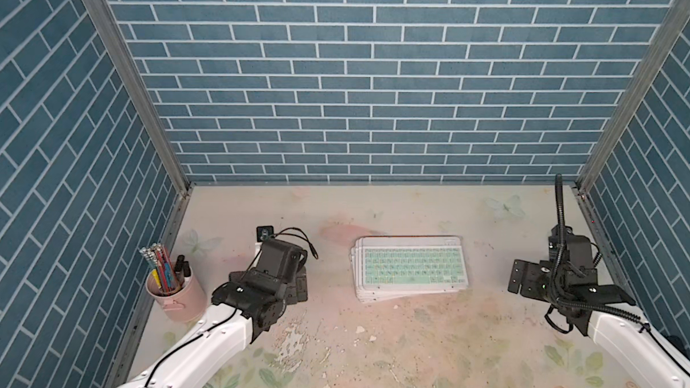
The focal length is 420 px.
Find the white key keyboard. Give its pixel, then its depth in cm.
(364, 296), 98.6 cm
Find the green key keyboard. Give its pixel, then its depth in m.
(388, 263), 1.023 m
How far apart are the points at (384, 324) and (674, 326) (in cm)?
63.3
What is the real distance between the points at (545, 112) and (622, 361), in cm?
72.7
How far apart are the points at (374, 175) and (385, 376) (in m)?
0.600
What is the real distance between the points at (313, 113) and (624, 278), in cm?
91.2
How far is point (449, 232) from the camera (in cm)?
113.1
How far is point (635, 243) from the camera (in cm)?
105.3
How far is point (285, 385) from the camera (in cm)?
87.0
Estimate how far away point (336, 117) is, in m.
1.094
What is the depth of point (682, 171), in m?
0.890
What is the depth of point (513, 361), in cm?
90.7
